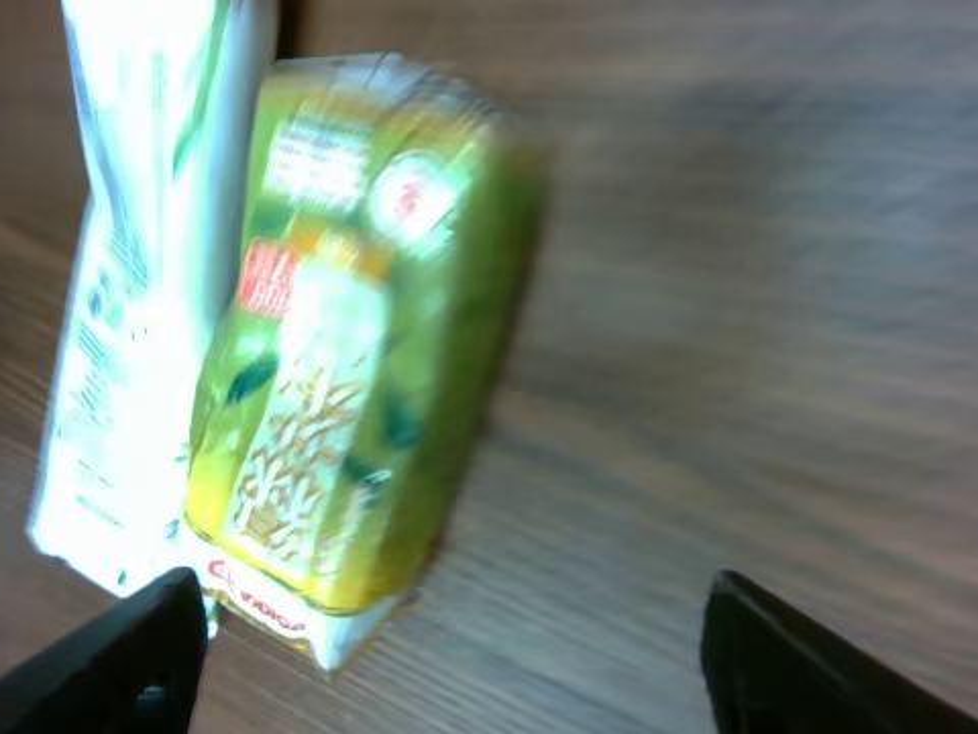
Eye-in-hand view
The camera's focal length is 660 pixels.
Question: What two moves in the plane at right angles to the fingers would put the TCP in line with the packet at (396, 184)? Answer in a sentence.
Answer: Adjust 1.1cm left and 4.9cm up.

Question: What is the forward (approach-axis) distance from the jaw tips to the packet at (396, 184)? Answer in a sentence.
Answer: The packet at (396, 184) is 6.1cm ahead.

